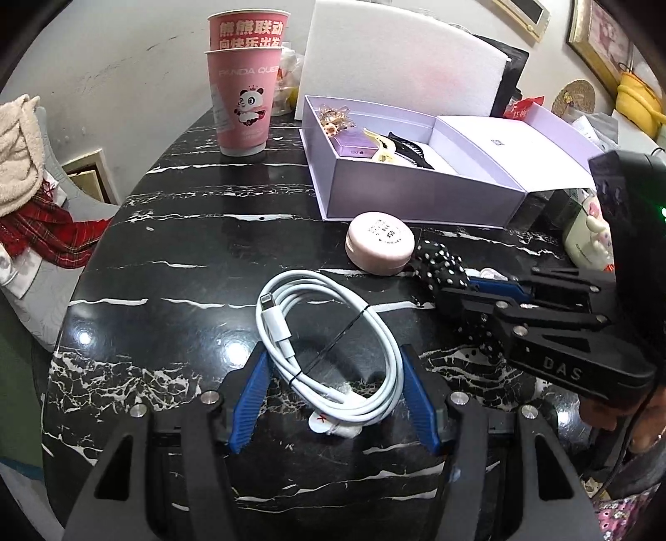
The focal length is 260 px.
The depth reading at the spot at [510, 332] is 10cm.
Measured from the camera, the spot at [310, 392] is 10cm away.
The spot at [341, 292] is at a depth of 11cm.
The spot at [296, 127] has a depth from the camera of 34cm.
